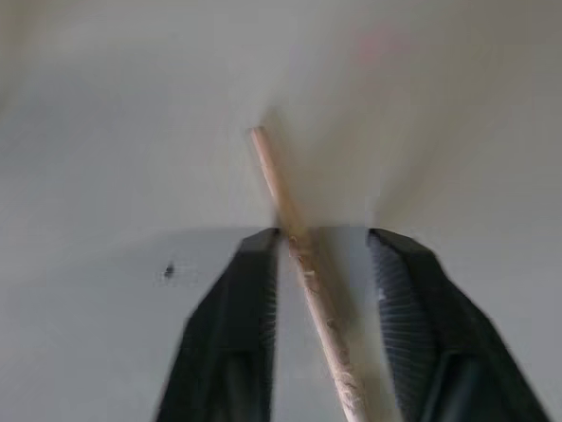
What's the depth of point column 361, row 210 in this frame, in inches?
Estimated at 4.0 inches.
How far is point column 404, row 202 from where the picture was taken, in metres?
It's about 0.102 metres away.
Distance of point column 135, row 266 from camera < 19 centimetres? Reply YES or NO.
YES
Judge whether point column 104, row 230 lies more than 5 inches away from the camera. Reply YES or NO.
NO
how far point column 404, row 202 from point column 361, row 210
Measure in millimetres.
Roughly 12 millimetres in a straight line.
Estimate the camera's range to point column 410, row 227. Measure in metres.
0.101 metres from the camera.
